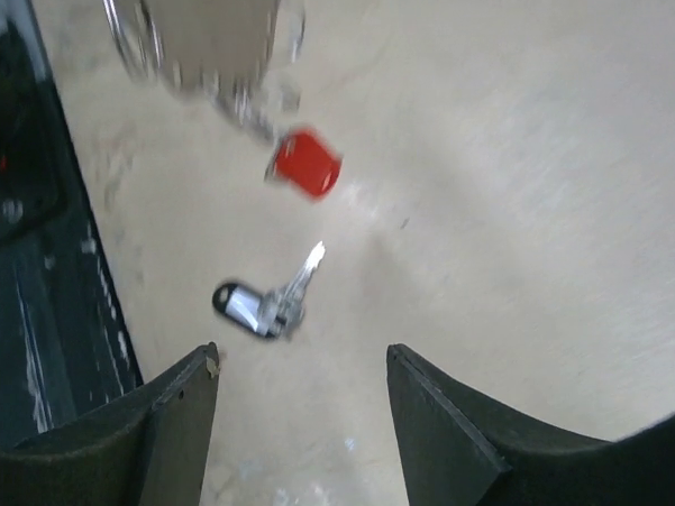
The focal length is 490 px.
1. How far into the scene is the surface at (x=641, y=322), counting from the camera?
It's roughly 0.222 m from the lens.
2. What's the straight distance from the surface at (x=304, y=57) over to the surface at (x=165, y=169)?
The distance is about 0.118 m.
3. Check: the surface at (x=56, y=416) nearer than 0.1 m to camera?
Nope.
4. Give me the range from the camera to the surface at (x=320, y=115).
Roughly 0.301 m from the viewpoint.
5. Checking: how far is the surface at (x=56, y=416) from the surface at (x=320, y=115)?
Somewhere around 0.240 m.
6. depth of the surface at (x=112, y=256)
Close to 0.307 m.
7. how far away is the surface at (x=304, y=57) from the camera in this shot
Roughly 0.318 m.
